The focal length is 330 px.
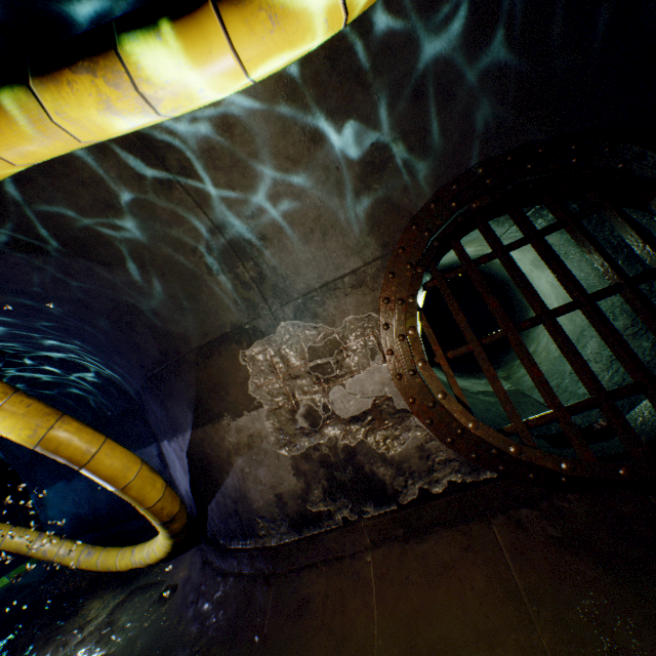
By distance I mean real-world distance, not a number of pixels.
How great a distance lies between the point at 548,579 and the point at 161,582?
5649 mm

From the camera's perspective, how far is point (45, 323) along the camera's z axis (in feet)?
14.7

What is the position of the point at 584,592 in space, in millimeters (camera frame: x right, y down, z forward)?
(1874, 1934, 2395)

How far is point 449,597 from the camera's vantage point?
2.79 m

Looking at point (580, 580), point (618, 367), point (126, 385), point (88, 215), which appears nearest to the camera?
point (580, 580)

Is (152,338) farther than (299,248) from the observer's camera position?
Yes

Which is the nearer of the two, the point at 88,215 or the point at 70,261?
the point at 88,215

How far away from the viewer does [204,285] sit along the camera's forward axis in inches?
143

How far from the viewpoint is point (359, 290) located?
11.5 feet

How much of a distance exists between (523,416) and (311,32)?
178 inches

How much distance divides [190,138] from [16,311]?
11.3 feet

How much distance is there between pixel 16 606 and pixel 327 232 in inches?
434

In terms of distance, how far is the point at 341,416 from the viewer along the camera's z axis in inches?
144

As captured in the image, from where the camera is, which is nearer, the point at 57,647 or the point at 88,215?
the point at 88,215

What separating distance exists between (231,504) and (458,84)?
509cm

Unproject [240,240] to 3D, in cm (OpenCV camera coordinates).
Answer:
(-91, -91, 339)

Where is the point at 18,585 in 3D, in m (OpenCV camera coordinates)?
(-7.66, 6.39, 8.13)

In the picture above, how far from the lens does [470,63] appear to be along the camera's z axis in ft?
8.72

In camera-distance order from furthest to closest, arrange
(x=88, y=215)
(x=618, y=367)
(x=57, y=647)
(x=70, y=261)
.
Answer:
(x=57, y=647) > (x=618, y=367) > (x=70, y=261) > (x=88, y=215)

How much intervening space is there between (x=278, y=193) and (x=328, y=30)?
1709 millimetres

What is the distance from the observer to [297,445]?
12.4 feet

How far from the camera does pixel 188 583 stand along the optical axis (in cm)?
474

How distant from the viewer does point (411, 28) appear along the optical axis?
96.3 inches
